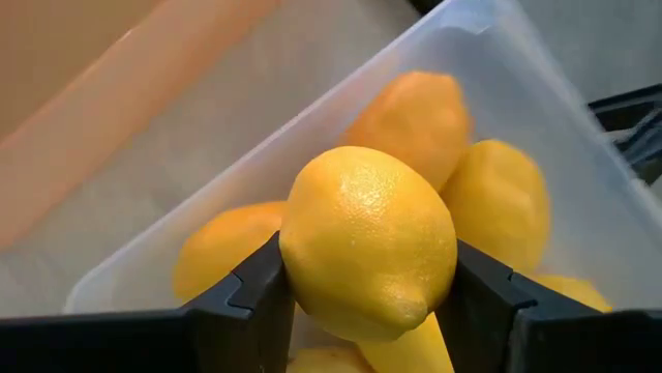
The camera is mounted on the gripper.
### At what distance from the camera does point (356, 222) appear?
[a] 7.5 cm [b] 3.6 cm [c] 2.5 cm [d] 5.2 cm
a

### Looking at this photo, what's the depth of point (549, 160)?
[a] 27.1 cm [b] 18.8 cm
b

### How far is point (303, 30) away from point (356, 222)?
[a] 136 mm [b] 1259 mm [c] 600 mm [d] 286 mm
a

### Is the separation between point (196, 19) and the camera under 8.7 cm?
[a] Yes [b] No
b

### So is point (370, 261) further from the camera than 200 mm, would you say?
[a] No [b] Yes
a

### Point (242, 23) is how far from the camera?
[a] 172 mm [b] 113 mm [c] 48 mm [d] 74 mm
a

